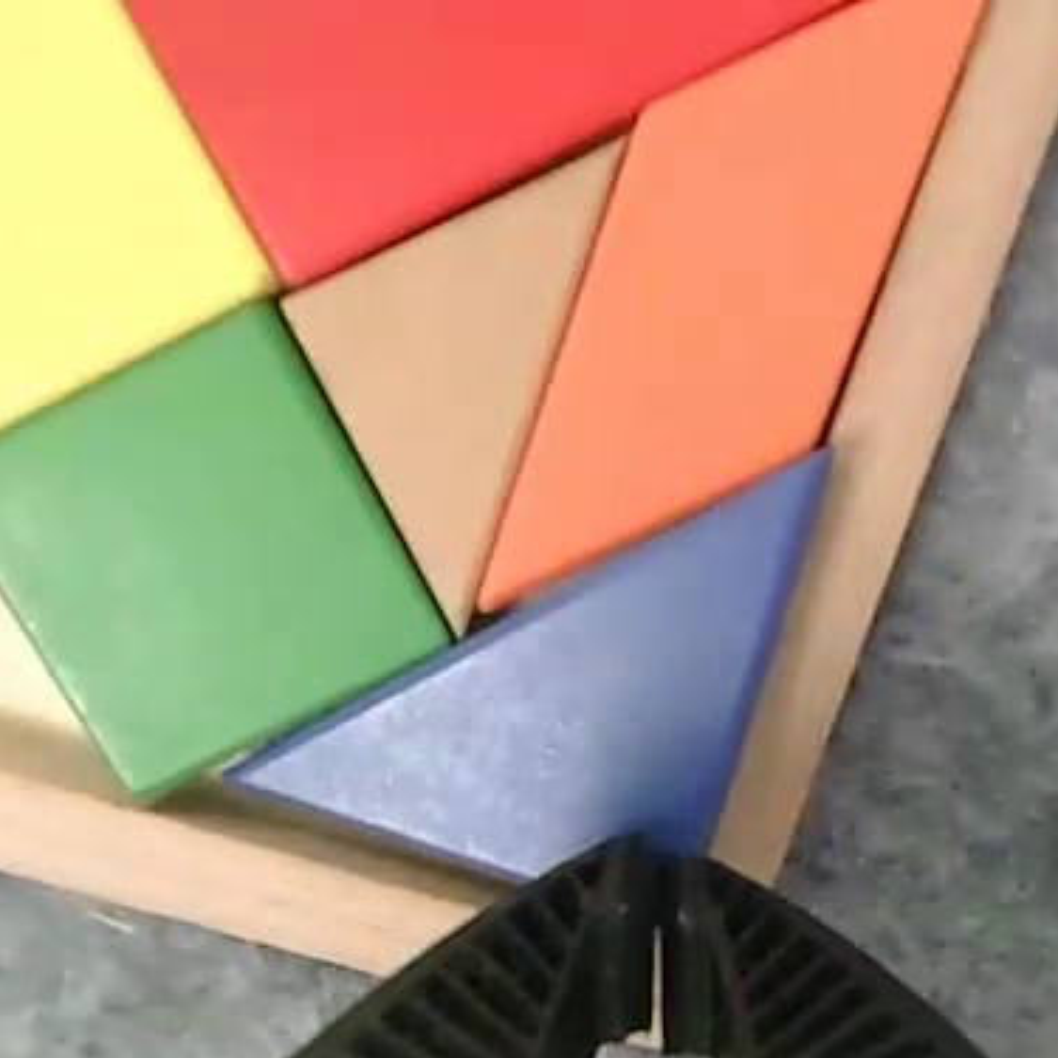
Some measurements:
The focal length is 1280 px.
1. So how far away from us is the red triangle near 441,86 in this picture? No need to be exact. Use a full sentence.
The distance from the camera to the red triangle near 441,86 is 112 millimeters.
2. In the real world, how wide is the green square near 187,540? No need to be exact. Use a full sentence.
The span of the green square near 187,540 from edge to edge is 36 millimeters.
3. If you measured straight from the green square near 187,540 to the red triangle near 441,86 with a ruler, what would you get? No need to be exact. Use a full sentence.
The direct distance between the green square near 187,540 and the red triangle near 441,86 works out to 47 millimeters.
